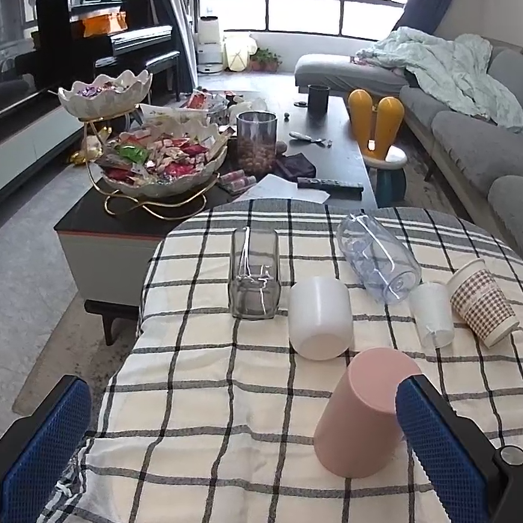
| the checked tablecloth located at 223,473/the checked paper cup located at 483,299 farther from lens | checked paper cup |
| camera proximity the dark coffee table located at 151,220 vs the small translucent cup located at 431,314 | small translucent cup |
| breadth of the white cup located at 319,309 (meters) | 0.064 |
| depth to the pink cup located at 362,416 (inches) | 8.9 |
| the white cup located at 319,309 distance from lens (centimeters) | 35.1 |
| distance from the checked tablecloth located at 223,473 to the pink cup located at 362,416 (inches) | 5.2 |
